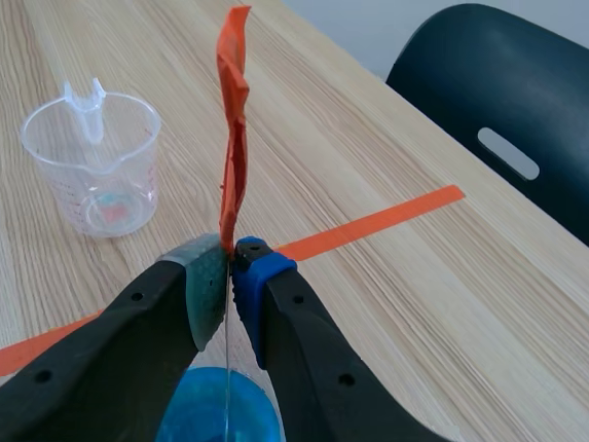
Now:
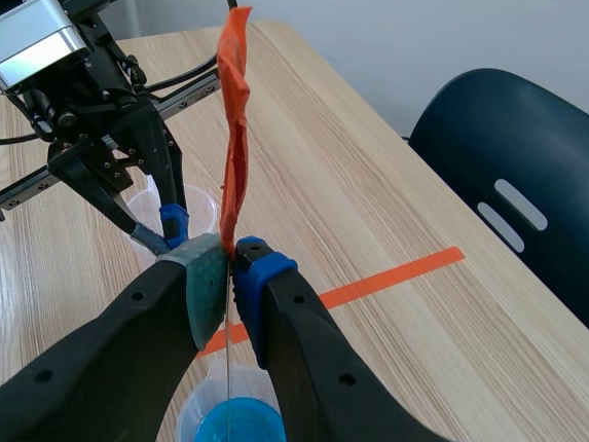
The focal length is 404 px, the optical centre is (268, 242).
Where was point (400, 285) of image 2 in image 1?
[396, 227]
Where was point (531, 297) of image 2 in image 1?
[547, 237]
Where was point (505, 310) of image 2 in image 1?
[520, 252]
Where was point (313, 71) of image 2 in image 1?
[274, 15]
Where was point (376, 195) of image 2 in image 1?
[357, 134]
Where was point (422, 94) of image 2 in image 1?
[390, 56]
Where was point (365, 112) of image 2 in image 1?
[336, 54]
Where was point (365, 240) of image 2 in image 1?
[349, 179]
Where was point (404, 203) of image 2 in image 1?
[390, 141]
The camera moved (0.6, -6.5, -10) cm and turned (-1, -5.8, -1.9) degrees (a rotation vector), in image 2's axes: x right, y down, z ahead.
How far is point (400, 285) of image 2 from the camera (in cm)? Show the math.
In image 1: (396, 227)
Lens distortion: small
With the camera's turn undone = (396, 227) rotated by (1, 5.8, 1.9) degrees = (443, 224)
Shift in y = 224 − 285 = -61 px
Pixels from centre = 224 − 242 = -18 px
Depth = (focal length × move down − pixels from centre × move ahead) ÷ shift = (404 × (-6.5) − (-18) × (-10)) ÷ (-61) = (-2626 − 180) ÷ (-61) = -2806 ÷ (-61) = 46.0 cm
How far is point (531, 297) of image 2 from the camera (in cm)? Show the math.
In image 1: (547, 237)
Lens distortion: small
With the camera's turn undone = (547, 237) rotated by (1, 5.8, 1.9) degrees = (612, 240)
Shift in x = 612 − 531 = 81 px
Pixels from centre = 612 − 268 = 344 px
Depth = (focal length × move right − pixels from centre × move ahead) ÷ shift = (404 × 0.6 − 344 × (-10)) ÷ 81 = (242.4 − (-3440)) ÷ 81 = 3682.4 ÷ 81 = 45.5 cm
